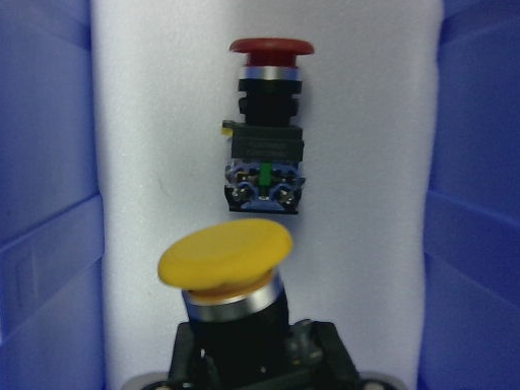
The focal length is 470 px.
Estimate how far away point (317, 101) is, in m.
0.24
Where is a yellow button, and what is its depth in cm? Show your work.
Pixel: (229, 255)
Edge pixels: (158, 268), (291, 246)
Size in pixels = sqrt((291 - 158)**2 + (268 - 246)**2) = 135 px
True size ~ 4.2 cm
Depth = focal length * true size / size in pixels = 470 * 4.2 / 135 = 14.6 cm
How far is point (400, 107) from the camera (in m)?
0.24
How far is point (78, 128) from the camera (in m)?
0.22
